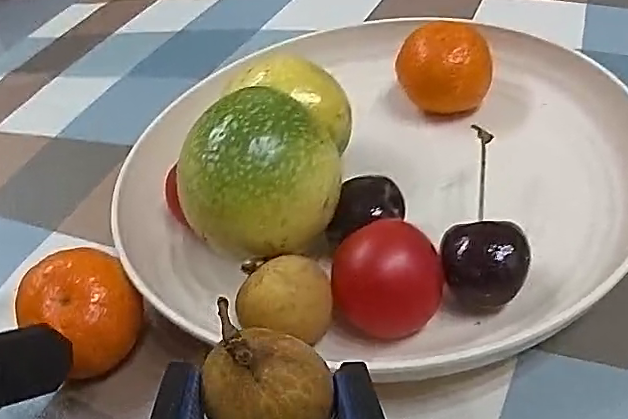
Of the left or right border of the picture, which does the orange @ <82, 292> sit away from?
Right.

After a quarter turn counterclockwise, is the speckled green fruit @ <260, 170> below or above the cherry tomato @ <387, 283>?
Below.

Starting at the camera, which would the arm touch after the longer straight move, the small brown pear-like fruit @ <265, 382> or the orange @ <82, 292>?
The orange.

If the picture were reflected across its vertical centre line, is the speckled green fruit @ <260, 170> then to the left or right of the cherry tomato @ <387, 283>?
Right.

Lit by the same flash from equal distance, which of the small brown pear-like fruit @ <265, 382> or the speckled green fruit @ <260, 170> would block more of the light?
The speckled green fruit.

If the orange @ <82, 292> is dragged toward the small brown pear-like fruit @ <265, 382>, which side of the orange @ <82, 292> trails, left or right?
Left.

